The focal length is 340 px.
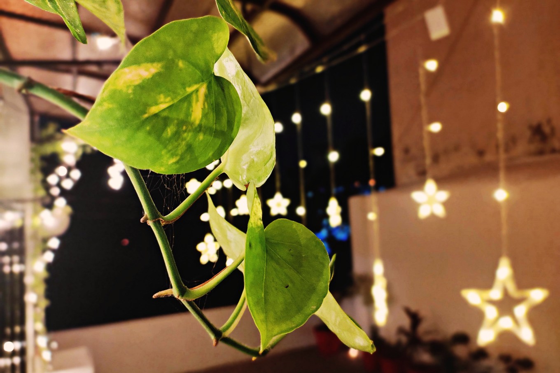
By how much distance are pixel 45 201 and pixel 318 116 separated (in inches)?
82.5

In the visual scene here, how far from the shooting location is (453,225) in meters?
2.12

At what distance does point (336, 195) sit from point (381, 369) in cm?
129

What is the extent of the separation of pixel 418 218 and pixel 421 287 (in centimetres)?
47

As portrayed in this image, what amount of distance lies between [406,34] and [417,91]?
42 cm

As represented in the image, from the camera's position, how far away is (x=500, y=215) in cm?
188

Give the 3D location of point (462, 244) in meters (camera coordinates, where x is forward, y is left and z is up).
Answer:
(2.07, -1.12, -0.36)

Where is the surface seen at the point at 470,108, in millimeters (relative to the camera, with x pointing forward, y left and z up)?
(2082, -1170, 476)

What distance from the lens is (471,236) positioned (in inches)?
79.4

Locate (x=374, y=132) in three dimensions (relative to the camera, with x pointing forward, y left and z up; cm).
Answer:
(260, -72, 41)

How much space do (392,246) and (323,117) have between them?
3.66 ft

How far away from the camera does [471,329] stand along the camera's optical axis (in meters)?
2.06

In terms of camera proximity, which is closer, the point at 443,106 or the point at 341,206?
the point at 443,106

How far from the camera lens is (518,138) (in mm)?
1870

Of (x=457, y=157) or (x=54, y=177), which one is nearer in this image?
(x=54, y=177)

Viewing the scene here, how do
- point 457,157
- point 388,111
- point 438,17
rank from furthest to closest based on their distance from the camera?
point 388,111
point 457,157
point 438,17

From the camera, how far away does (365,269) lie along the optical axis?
270 centimetres

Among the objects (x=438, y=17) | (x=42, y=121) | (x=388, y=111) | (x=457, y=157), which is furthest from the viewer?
(x=388, y=111)

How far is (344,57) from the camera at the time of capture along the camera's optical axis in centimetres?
252

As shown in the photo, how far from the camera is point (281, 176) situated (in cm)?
241

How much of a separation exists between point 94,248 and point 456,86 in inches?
88.5

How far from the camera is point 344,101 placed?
2615 mm
